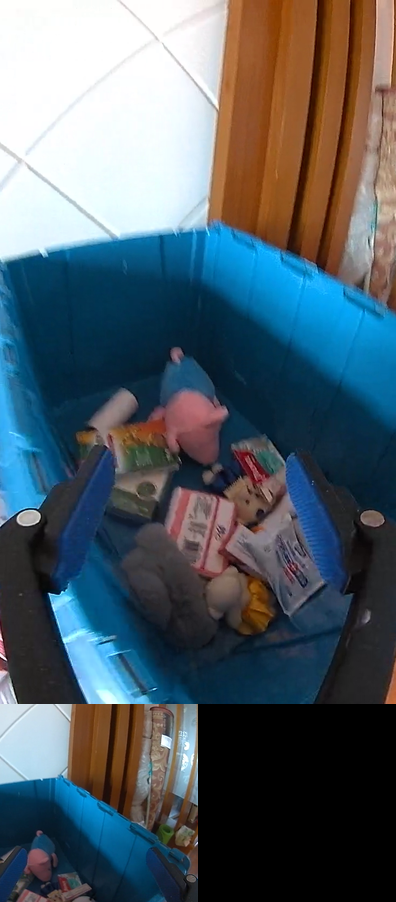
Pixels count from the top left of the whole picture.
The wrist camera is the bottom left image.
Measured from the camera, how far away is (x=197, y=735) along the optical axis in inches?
34.96

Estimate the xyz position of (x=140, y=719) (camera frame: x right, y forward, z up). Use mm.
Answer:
(288, 824, 553)

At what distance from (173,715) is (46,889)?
1.429m

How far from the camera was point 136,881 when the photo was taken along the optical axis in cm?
26.3

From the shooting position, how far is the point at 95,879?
39.0 cm

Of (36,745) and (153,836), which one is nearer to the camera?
(153,836)

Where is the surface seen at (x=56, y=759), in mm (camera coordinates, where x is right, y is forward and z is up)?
(-242, 794, 260)

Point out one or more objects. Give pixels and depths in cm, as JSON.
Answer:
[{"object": "bin", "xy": [113, 833], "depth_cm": 32.2}, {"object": "wooden screen", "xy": [108, 727], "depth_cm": 73.0}]

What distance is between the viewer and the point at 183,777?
3.800 ft

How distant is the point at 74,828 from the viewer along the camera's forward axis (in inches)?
18.76

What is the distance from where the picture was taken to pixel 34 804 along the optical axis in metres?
0.561

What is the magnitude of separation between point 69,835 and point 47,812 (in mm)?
167

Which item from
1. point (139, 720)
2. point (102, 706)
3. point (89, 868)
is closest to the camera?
point (89, 868)

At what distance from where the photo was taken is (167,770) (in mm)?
1184

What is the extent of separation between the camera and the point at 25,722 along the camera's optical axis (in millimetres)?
603

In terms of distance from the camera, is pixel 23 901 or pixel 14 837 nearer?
pixel 23 901

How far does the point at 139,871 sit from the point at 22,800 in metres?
0.496

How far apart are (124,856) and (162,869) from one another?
223 mm
